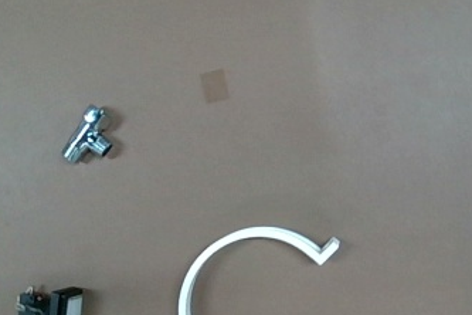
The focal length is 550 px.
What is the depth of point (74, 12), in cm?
53.5
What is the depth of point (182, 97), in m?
0.535
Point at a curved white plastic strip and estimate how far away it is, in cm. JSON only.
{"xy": [319, 256], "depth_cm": 51.6}
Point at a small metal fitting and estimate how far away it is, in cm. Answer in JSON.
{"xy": [87, 138], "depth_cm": 53.1}
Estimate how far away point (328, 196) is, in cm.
53.3
